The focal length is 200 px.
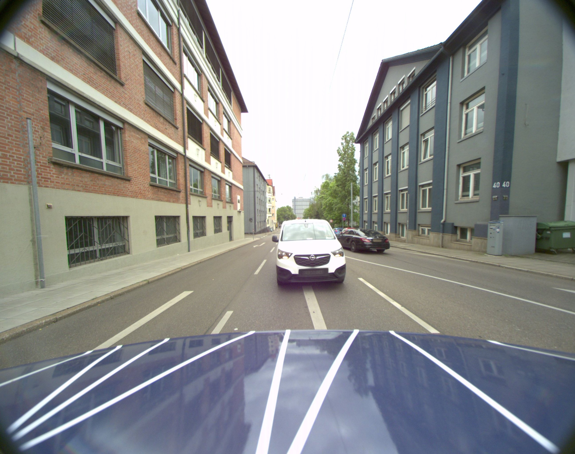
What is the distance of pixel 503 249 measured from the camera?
977cm

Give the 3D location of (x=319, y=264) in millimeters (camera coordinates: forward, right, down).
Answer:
(4563, 702, 798)

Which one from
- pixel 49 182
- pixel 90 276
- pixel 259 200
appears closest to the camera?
pixel 49 182

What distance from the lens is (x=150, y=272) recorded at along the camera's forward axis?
25.5 feet

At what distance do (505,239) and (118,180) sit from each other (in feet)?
56.2

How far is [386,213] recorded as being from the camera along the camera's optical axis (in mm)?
21821

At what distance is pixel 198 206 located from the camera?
1452cm

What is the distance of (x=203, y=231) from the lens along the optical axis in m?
15.7

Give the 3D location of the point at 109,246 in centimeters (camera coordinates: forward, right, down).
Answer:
(752, -667, 63)

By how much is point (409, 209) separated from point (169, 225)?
17.8 m

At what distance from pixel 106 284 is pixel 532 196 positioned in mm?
18228

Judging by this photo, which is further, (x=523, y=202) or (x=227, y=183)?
(x=227, y=183)

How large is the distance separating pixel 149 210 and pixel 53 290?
4650 millimetres

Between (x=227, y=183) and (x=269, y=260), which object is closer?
(x=269, y=260)

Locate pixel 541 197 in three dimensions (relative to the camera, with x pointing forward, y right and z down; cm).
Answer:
(990, 1242, -153)

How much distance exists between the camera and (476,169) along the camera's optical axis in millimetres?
13311

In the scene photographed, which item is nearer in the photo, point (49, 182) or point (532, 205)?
point (49, 182)

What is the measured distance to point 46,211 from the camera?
212 inches

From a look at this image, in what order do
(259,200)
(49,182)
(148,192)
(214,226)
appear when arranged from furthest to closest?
(259,200) > (214,226) > (148,192) > (49,182)

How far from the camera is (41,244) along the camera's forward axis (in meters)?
5.32

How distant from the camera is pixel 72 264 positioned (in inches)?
242

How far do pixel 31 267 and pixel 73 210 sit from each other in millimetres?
1836

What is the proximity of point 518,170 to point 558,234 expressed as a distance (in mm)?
3294
